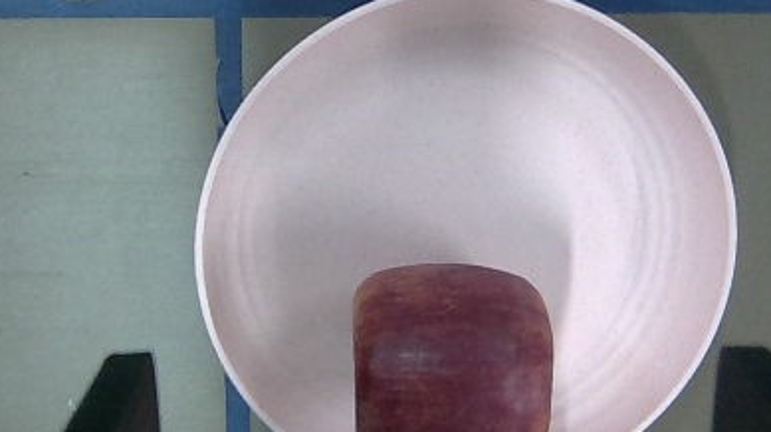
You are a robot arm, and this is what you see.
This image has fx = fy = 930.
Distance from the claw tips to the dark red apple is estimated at 14 cm.
